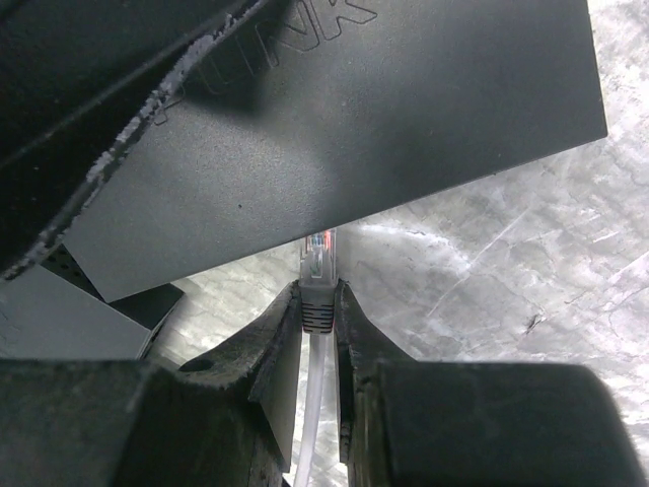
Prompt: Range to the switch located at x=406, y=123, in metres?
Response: Approximately 0.097 m.

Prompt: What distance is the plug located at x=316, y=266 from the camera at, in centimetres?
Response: Approximately 14.4 cm.

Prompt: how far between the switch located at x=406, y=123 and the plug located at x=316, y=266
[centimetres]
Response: Approximately 6.4 cm.

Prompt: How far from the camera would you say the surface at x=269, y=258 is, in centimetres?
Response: Approximately 15.0 cm.

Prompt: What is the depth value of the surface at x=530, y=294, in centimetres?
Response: Approximately 13.9 cm.

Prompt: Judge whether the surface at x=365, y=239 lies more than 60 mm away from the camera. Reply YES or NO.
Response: YES.

